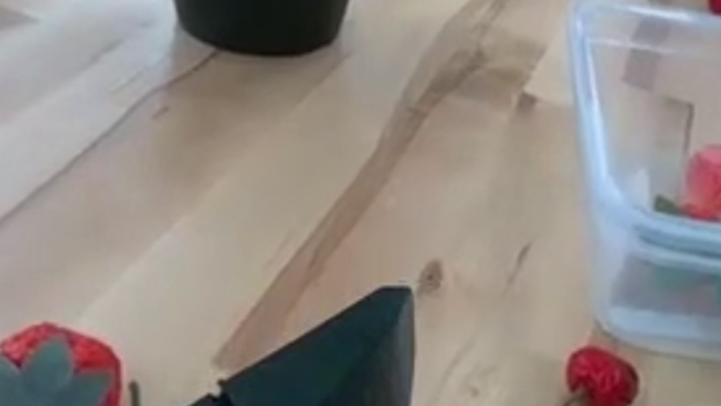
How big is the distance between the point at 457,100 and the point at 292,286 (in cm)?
15.2

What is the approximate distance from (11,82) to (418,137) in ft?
0.558

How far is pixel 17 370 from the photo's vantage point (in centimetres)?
23.6

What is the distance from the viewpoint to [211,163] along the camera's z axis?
354 millimetres

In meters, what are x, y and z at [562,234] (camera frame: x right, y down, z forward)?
(0.082, 0.013, 0.337)

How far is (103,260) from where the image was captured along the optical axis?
1.007 ft

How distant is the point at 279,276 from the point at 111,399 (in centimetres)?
8.0

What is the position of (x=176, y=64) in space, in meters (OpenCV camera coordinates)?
(-0.081, -0.064, 0.413)

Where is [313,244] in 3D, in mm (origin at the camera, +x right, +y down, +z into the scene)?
(-16, 15, 323)

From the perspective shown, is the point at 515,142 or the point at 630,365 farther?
the point at 515,142

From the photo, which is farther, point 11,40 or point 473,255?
point 11,40

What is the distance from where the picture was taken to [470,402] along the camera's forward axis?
268 millimetres

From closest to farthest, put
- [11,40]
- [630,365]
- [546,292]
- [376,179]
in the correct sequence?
1. [630,365]
2. [546,292]
3. [376,179]
4. [11,40]

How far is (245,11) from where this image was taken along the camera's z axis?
0.411 meters

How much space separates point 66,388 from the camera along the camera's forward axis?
235 mm

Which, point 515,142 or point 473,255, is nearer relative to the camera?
point 473,255

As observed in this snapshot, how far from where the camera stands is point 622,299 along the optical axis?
281 mm

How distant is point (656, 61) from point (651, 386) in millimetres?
170

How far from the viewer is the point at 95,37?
424 millimetres

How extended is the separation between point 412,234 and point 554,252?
56 mm

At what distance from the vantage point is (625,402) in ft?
0.855

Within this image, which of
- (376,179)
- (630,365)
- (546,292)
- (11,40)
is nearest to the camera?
(630,365)

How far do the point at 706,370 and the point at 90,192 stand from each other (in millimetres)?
232
